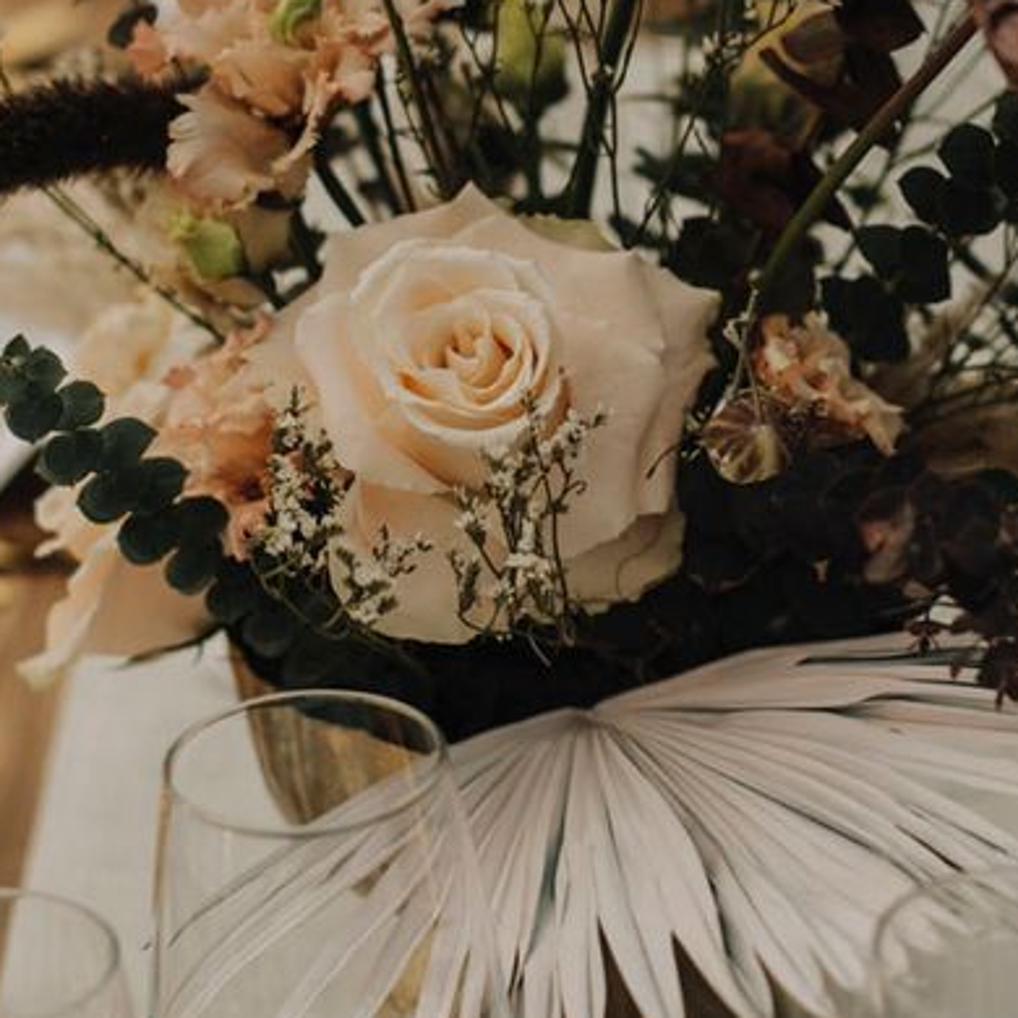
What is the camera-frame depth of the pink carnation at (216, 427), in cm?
95.2
